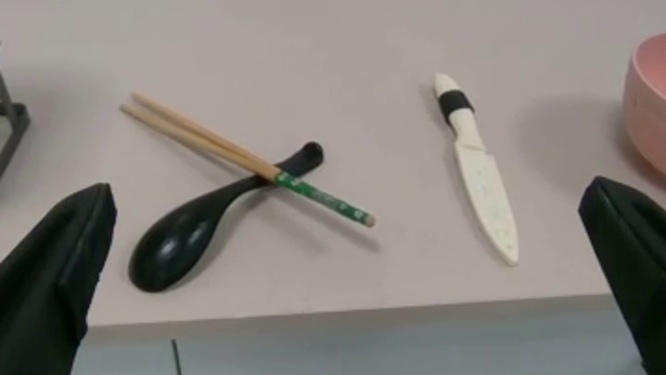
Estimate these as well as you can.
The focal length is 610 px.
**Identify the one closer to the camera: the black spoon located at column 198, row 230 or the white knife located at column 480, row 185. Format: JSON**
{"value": "black spoon"}

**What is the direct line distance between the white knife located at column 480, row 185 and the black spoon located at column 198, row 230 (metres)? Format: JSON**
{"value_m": 0.196}

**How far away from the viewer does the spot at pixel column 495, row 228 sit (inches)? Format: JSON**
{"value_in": 15.5}

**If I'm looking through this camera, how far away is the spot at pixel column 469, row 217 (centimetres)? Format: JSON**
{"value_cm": 41.0}

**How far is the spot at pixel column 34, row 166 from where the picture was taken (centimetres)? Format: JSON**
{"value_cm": 41.2}

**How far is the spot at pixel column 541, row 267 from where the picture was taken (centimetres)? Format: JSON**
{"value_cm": 38.0}

